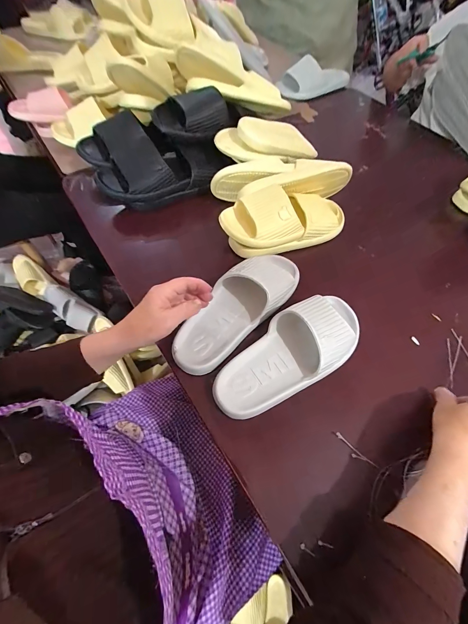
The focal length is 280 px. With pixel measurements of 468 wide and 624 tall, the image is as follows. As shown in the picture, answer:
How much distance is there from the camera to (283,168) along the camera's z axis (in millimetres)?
544

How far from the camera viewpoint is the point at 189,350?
1.371 feet

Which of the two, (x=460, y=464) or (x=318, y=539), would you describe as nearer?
(x=460, y=464)

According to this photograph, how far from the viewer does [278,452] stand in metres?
0.382

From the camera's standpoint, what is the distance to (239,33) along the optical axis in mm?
874

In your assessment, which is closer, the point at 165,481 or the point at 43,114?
the point at 165,481

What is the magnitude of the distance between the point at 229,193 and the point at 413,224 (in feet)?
1.367

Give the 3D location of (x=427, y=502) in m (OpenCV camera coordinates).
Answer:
(0.194, 0.191, 0.275)

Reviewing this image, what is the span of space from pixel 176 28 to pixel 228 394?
763 mm

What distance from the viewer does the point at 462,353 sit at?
1.478 ft

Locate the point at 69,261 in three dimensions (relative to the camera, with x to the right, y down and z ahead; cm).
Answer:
(-85.5, -26.2, 143.0)

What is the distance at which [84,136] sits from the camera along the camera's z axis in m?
0.617

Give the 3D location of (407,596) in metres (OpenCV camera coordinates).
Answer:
(0.149, 0.245, 0.237)

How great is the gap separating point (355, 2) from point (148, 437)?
1.934m

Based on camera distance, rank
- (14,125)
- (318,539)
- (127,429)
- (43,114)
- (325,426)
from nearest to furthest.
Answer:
(318,539) < (325,426) < (127,429) < (43,114) < (14,125)

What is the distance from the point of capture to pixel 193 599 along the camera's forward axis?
0.376m

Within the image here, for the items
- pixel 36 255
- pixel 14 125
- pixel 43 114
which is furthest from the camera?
pixel 14 125

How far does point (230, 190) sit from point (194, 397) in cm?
41.6

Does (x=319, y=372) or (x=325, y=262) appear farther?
(x=325, y=262)

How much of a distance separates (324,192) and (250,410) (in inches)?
19.43

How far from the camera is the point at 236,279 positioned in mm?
481

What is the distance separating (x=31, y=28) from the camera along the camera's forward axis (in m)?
1.026

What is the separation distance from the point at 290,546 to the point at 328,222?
1.687 feet
